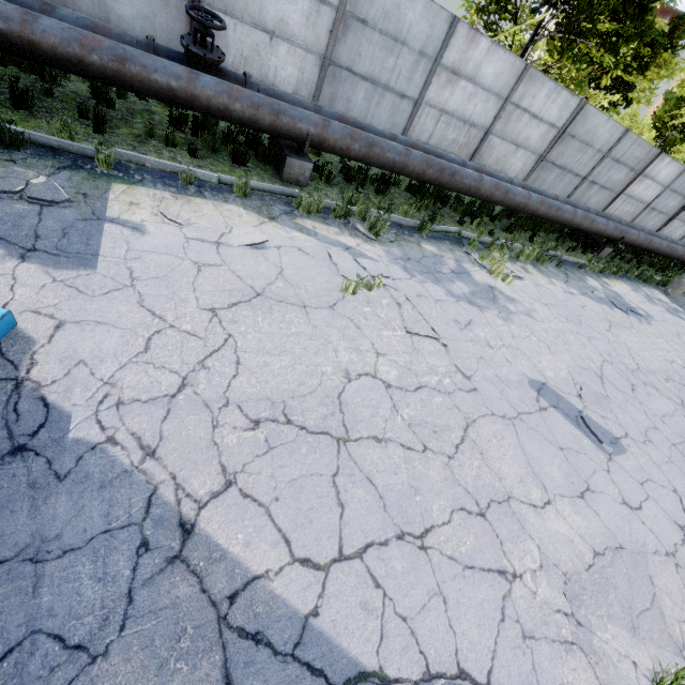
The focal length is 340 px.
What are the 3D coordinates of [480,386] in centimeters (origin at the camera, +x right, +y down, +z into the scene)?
(193, 62, 480)

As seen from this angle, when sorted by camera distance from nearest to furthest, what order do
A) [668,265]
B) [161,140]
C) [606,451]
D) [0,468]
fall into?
[0,468], [606,451], [161,140], [668,265]

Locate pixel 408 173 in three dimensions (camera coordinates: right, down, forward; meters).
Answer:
(1.52, -3.89, 7.89)

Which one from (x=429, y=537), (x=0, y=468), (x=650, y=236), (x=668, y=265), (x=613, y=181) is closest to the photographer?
(x=0, y=468)

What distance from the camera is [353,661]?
2.25m

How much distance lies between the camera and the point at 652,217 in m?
17.6

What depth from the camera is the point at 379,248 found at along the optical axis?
21.7 feet

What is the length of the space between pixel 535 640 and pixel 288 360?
3.26 meters

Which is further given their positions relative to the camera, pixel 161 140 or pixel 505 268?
pixel 505 268

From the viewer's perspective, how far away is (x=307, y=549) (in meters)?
2.60

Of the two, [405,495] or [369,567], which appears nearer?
[369,567]

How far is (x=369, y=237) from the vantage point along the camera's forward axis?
6707mm

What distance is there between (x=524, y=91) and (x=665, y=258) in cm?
1457

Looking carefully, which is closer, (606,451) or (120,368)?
(120,368)

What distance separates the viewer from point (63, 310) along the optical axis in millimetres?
3199

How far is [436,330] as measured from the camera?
5312mm

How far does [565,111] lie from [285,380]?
13788 millimetres

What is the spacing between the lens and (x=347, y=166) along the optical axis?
8742 millimetres

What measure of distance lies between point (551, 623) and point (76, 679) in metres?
3.41

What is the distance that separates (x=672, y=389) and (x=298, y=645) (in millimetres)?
8956

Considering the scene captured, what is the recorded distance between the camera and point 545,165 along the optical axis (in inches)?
500

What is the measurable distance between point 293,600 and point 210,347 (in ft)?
7.66

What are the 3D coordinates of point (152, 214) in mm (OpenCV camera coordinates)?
(-2607, -1755, 4699)
